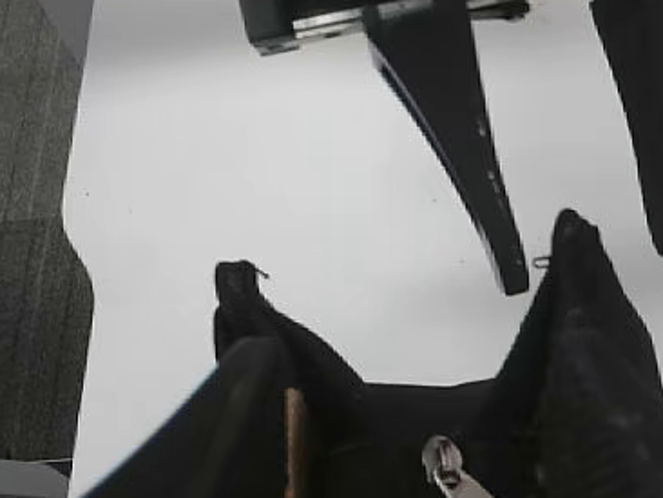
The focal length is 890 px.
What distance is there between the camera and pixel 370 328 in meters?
0.424

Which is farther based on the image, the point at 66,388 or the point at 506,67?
the point at 66,388

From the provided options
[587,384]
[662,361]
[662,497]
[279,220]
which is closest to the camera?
[662,497]

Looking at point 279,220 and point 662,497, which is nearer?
point 662,497

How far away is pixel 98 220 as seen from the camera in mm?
492

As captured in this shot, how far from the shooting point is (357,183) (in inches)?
18.36

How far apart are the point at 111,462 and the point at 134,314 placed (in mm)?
74

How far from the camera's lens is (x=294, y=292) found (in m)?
0.442

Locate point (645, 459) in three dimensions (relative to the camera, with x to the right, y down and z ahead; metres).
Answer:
(0.030, 0.020, 0.084)

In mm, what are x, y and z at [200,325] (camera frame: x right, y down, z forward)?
(-64, 37, 446)

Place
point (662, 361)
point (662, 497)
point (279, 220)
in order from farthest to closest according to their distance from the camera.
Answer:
point (279, 220), point (662, 361), point (662, 497)

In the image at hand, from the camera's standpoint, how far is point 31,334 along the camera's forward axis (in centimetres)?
160.0

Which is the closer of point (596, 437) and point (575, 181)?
point (596, 437)

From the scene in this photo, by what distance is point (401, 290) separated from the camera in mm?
431

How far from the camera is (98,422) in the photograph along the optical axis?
435 mm

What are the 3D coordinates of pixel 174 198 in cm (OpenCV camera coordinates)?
(-8.3, -2.7, 48.7)

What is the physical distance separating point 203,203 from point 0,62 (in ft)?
5.460

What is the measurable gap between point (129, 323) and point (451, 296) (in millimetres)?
161

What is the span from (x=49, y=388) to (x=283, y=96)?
1163mm

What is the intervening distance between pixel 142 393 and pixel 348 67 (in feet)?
0.689

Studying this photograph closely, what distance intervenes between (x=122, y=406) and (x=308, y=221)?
12.6 cm

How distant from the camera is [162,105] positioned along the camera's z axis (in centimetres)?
52.1

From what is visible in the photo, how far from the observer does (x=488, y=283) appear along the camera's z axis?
0.423 metres
